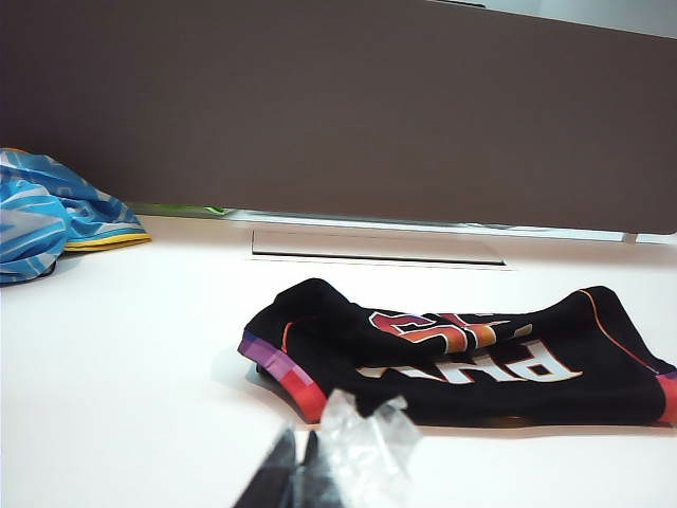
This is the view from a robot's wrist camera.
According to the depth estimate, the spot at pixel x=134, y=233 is 63.6 centimeters from the camera.
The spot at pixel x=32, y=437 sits 32.0 centimeters from the camera.
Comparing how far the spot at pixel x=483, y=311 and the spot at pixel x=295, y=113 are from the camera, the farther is the spot at pixel x=295, y=113.
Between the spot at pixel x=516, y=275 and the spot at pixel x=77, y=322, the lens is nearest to the spot at pixel x=77, y=322.
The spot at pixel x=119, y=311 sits 47.6 centimeters from the camera.
